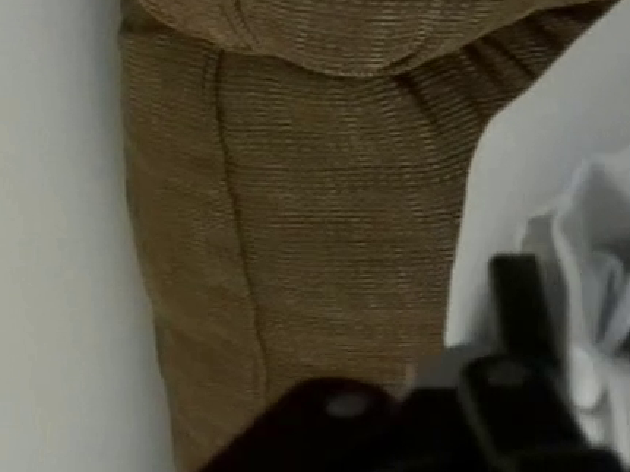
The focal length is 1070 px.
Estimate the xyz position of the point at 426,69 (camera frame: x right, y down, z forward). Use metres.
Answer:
(0.052, -0.078, 0.496)

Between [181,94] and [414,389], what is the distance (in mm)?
441

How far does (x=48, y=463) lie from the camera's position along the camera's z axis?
717 mm

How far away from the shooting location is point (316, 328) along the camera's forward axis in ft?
1.919

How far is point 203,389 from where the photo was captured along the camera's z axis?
26.81 inches

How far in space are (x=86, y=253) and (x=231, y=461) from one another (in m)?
0.582

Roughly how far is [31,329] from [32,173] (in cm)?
10.1

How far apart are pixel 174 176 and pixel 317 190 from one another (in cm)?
8.9

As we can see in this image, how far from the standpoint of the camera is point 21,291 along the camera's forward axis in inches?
25.54

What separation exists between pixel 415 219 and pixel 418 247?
0.052ft

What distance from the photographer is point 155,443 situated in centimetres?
79.2

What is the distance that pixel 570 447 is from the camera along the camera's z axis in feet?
0.339

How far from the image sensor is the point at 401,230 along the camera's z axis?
53.7 centimetres

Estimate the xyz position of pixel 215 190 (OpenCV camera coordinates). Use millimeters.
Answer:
(-51, -24, 570)

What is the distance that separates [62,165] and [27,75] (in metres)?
0.061

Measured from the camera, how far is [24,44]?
595mm

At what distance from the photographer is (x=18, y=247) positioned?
2.085 feet

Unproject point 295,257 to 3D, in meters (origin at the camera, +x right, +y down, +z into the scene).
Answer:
(-0.009, 0.011, 0.567)
